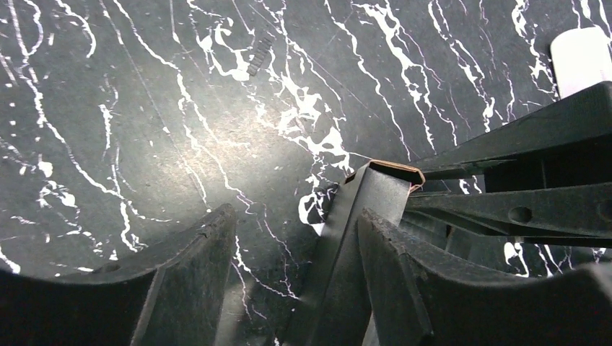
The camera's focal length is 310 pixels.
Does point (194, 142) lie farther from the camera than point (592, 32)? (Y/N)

N

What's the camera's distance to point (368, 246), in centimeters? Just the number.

13.2

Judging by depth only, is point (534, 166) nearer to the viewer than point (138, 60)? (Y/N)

Y

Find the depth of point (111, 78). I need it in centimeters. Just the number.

19.4

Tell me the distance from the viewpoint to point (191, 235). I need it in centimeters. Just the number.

10.5

